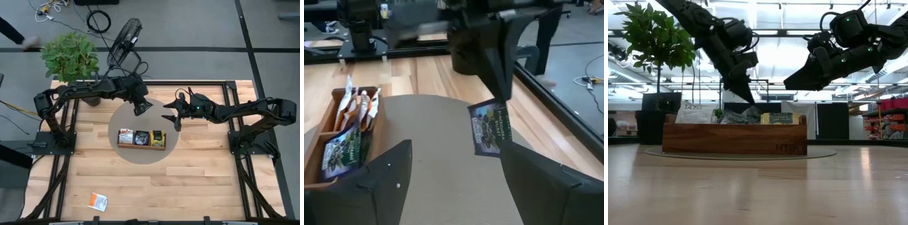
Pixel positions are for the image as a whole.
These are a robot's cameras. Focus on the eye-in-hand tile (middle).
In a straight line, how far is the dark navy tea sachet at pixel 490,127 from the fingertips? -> The gap is 0.109 m.
